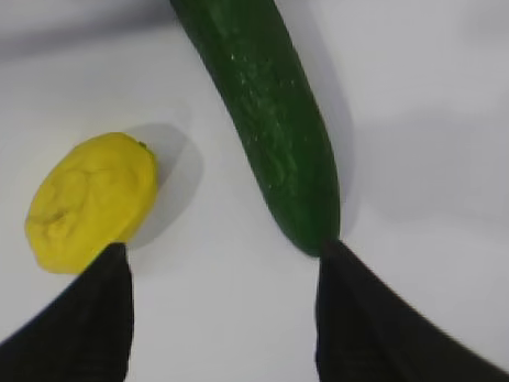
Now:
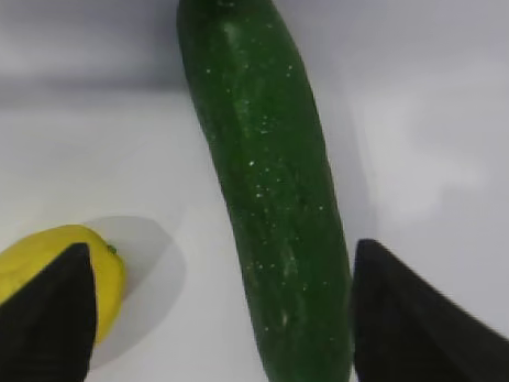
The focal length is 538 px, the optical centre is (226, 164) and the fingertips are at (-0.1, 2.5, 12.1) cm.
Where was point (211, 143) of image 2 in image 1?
[200, 50]
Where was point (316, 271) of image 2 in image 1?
[297, 130]
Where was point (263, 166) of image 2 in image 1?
[241, 57]
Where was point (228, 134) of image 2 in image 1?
[211, 38]
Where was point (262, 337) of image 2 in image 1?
[267, 193]
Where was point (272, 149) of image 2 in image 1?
[245, 41]
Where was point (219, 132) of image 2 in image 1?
[204, 39]
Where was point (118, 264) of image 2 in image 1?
[150, 157]
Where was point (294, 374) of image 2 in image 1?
[294, 212]
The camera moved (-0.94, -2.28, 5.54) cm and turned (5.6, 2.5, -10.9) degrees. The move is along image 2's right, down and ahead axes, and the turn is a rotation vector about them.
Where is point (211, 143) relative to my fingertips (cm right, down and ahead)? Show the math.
Match in image 1: (200, 50)
Lens distortion: small
Without the rotation = (200, 50) rotated by (-5.6, -2.5, 10.9) degrees = (194, 98)
Disparity in y = 98 - 143 = -45 px
Pixels from centre = 98 - 164 = -66 px
Depth = (focal length * move down - pixels from centre * move ahead) / disparity = (538 * (-2.28) - (-66) * 5.54) / (-45) = (-1226.64 - (-365.64)) / (-45) = -861 / (-45) = 19.1 cm
Right of the camera = (x - centre x) * depth / focal length = (211 - 226) * 19.1 / 538 = -0.5 cm
Down from the camera = (y - centre y) * depth / focal length = (143 - 164) * 19.1 / 538 = -0.7 cm
From the fingertips = (right, down, depth) - fingertips = (-0.5, -0.7, 19.1) - (-0.1, 2.5, 12.1) = (-0.4, -3.2, 7.0) cm
Between the fingers? no
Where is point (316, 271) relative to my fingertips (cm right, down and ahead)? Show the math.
Match in image 1: (297, 130)
Lens distortion: small
Without the rotation = (297, 130) rotated by (-5.6, -2.5, 10.9) degrees = (273, 194)
Disparity in y = 194 - 271 = -77 px
Pixels from centre = 194 - 164 = 30 px
Depth = (focal length * move down - pixels from centre * move ahead) / disparity = (538 * (-2.28) - 30 * 5.54) / (-77) = (-1226.64 - 166.2) / (-77) = -1392.84 / (-77) = 18.1 cm
Right of the camera = (x - centre x) * depth / focal length = (316 - 226) * 18.1 / 538 = 3.0 cm
Down from the camera = (y - centre y) * depth / focal length = (271 - 164) * 18.1 / 538 = 3.6 cm
From the fingertips = (right, down, depth) - fingertips = (3.0, 3.6, 18.1) - (-0.1, 2.5, 12.1) = (3.1, 1.1, 6.0) cm
Between the fingers? no
